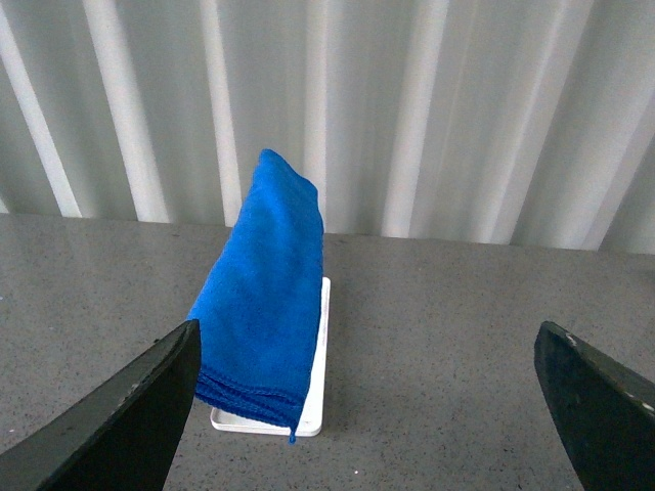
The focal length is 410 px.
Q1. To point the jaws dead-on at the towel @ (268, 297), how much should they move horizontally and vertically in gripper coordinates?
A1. Left: 53 millimetres / down: 115 millimetres.

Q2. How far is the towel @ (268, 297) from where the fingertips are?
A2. About 214 millimetres.

